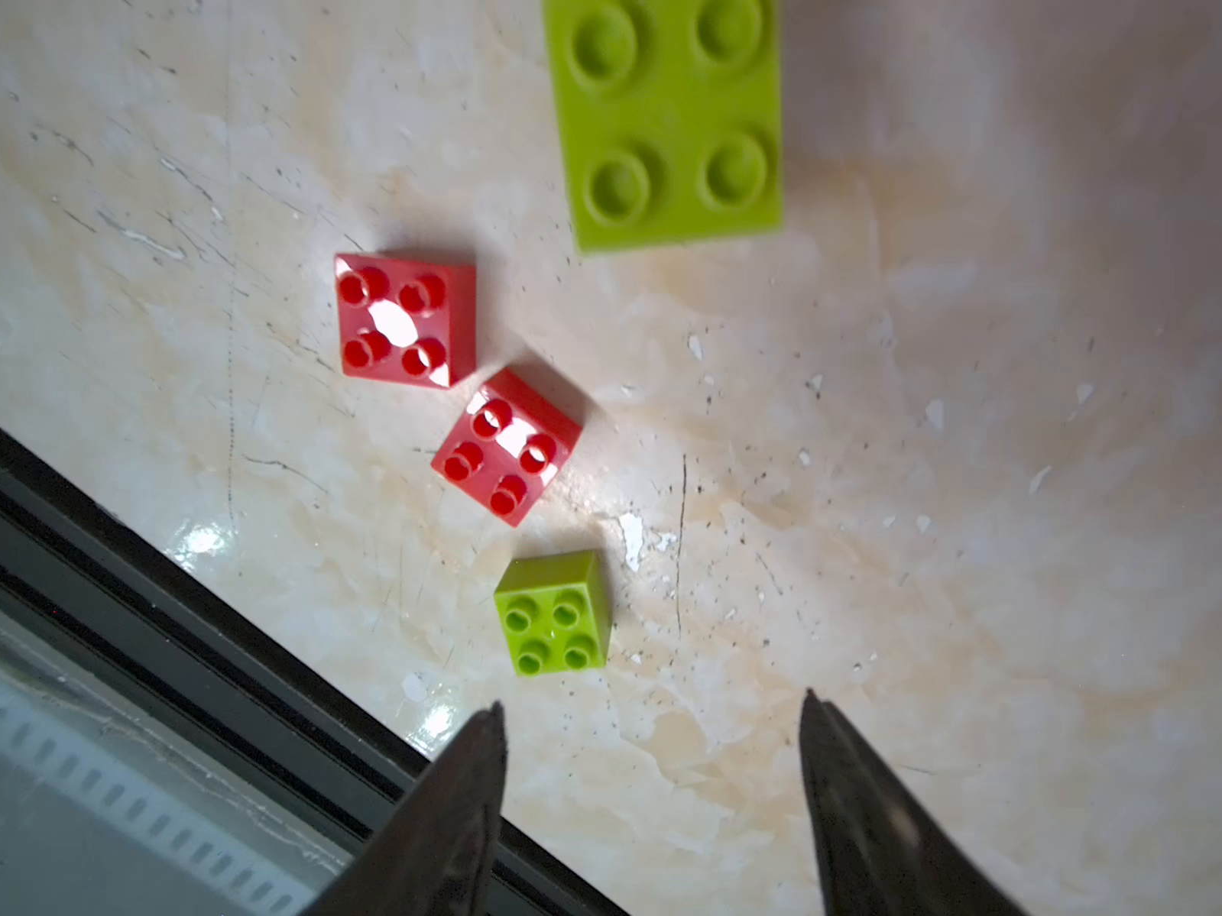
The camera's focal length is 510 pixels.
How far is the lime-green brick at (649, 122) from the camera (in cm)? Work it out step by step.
Physical size ≈ 3.8 cm
Edge pixels: (559, 125), (780, 119)
Size in the image = √((780 − 559)² + (125 − 119)²) = 221 px
Depth = focal length × physical size ÷ size in the image = 510 × 3.8 ÷ 221 = 8.8 cm
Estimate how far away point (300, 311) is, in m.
0.160
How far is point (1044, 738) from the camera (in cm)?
19.8
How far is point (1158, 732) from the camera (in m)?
0.194
